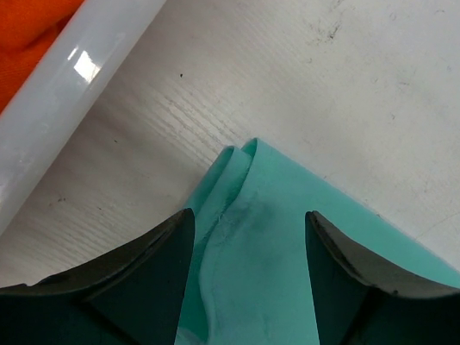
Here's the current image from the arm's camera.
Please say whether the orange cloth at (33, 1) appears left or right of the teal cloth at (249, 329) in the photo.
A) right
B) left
B
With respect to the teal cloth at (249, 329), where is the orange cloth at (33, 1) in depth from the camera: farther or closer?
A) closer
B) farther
A
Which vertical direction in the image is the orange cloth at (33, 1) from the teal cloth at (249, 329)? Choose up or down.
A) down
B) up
B
